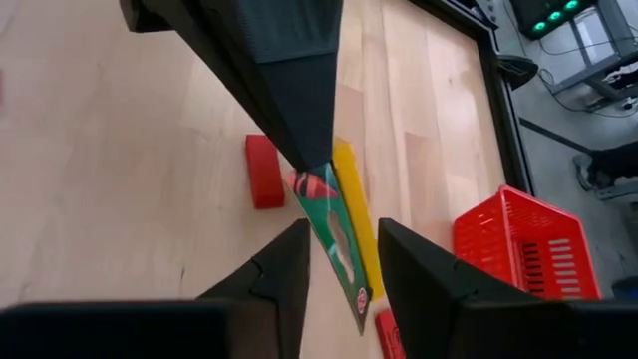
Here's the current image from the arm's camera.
**For alignment with the red eraser at pixel x=264, y=173, is a rightward move of the end effector required? Return a boolean.**
false

**How far should the hand move laterally to line up with the small red basket at pixel x=519, y=238? In metres, please. Round it.**
right: 0.19 m

**The red eraser at pixel x=264, y=173 — how far ahead of the fingertips along the approach axis? In metres, please. Round it.**
0.11 m

**How far in the gripper's pointing direction does the small red basket at pixel x=519, y=238 lie beyond the fingertips? In metres, please. Round it.**
0.18 m

**up or down, tool frame, gripper line to the small red basket at pixel x=519, y=238, how far
In metres, please. Round it.**
down: 0.11 m

